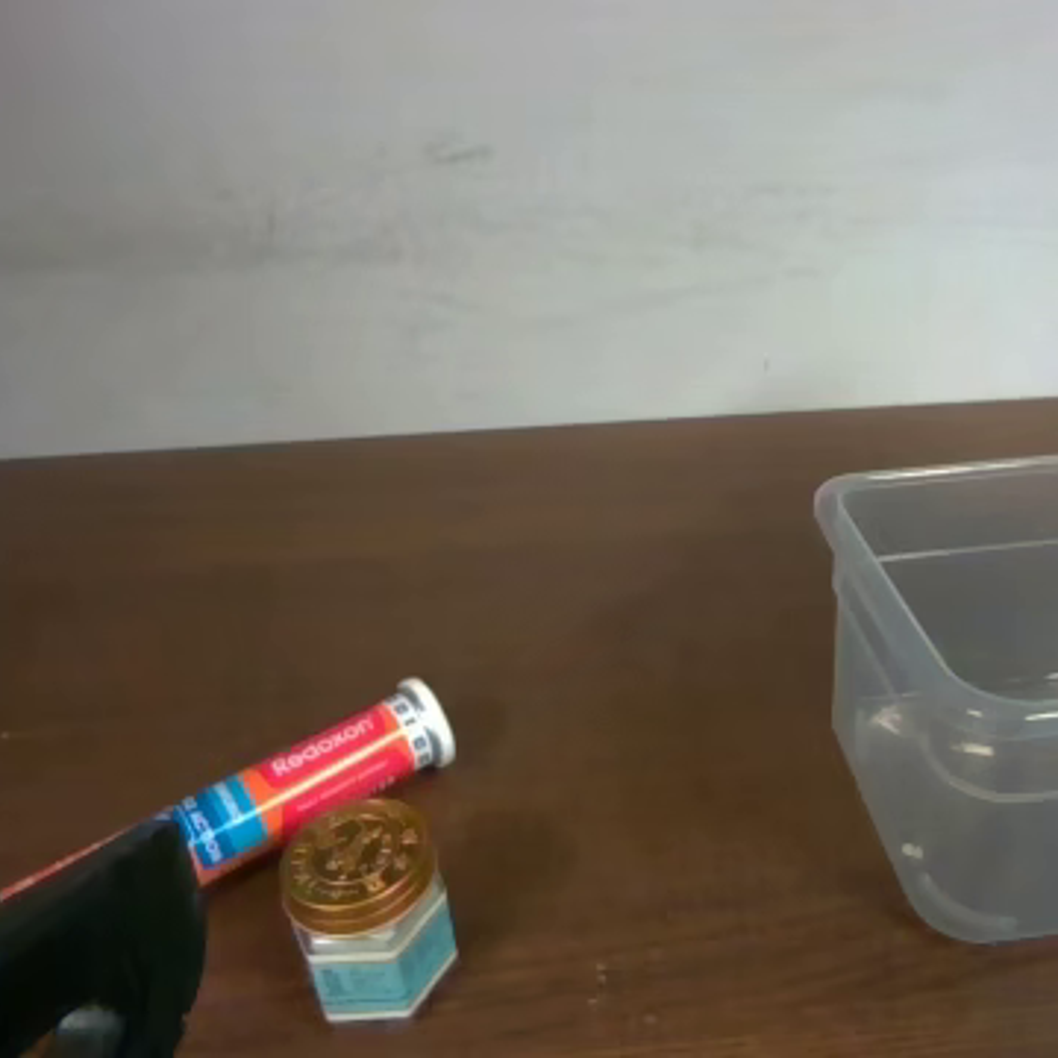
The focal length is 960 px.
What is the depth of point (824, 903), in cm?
29.7
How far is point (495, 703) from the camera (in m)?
0.383
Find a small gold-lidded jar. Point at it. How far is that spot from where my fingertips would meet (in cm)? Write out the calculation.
Where the fingertips would meet: at (661, 869), depth ≈ 9.5 cm
Small gold-lidded jar: at (362, 891), depth ≈ 24.3 cm
Ahead = object depth - fingertip depth = 24.3 - 9.5 = 14.8 cm
Right of the fingertips ≈ -7.8 cm
Down from the fingertips ≈ 5.8 cm
Straight-line distance = √(ahead² + right² + down²) = √(14.8² + (-7.8)² + 5.8²) = 17.7 cm
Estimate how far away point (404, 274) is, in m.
0.567
